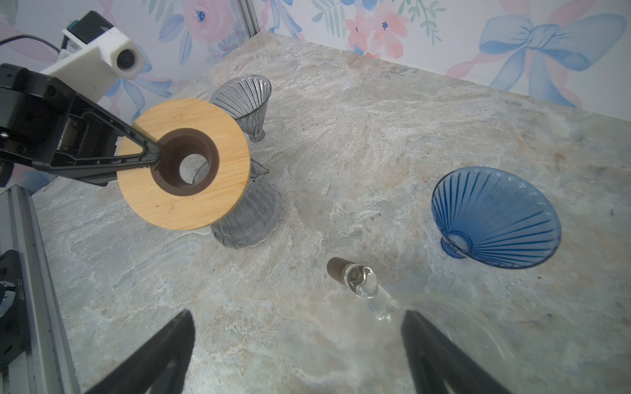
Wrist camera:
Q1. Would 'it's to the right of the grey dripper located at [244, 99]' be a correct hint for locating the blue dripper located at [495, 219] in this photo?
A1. yes

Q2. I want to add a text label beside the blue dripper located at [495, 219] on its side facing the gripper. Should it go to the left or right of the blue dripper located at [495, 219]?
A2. left

